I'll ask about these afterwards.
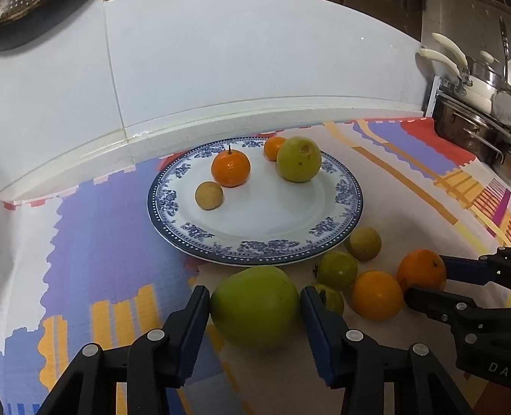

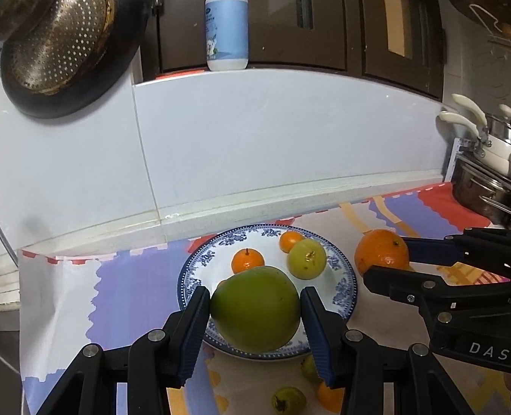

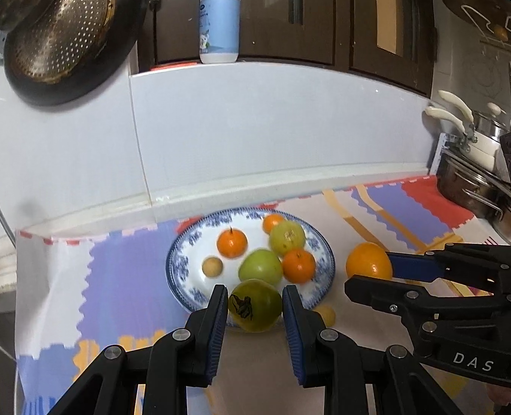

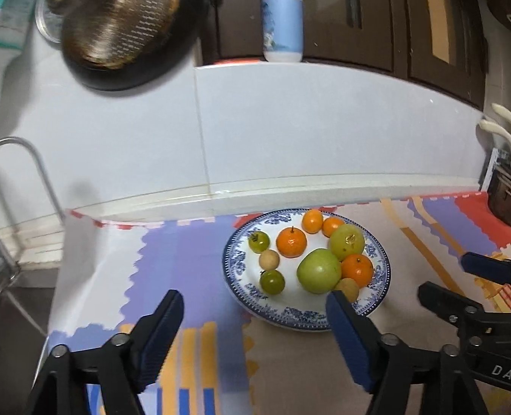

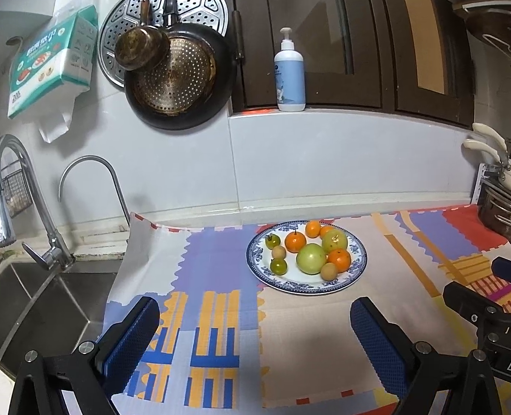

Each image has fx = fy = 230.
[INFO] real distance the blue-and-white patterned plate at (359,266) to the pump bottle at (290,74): 15.2 in
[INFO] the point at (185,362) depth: 9.3 in
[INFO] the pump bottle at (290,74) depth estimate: 16.1 in
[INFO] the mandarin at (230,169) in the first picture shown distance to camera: 9.1 in
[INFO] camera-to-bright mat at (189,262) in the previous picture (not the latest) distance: 12.0 in
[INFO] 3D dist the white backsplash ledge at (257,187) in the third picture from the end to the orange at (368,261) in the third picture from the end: 11.1 in
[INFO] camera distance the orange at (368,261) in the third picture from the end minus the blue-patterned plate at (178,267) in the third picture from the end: -5.8 in
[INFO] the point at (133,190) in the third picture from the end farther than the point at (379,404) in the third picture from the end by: 11.5 in
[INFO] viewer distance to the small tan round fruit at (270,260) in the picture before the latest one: 10.7 in
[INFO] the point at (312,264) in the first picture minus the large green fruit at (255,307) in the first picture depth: 2.9 in
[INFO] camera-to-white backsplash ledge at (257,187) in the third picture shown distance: 15.7 in
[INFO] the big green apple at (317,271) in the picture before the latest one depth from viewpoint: 9.1 in
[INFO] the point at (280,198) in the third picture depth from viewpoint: 16.7 in
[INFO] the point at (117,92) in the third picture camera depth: 10.0 in
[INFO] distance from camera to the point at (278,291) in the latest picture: 13.5 in
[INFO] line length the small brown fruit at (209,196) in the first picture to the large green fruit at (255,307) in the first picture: 5.3 in
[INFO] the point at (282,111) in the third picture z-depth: 14.0 in
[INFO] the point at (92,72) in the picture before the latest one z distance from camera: 8.6 in
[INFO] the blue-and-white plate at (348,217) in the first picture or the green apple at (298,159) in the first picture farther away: the green apple
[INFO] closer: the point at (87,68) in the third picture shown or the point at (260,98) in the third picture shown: the point at (87,68) in the third picture shown
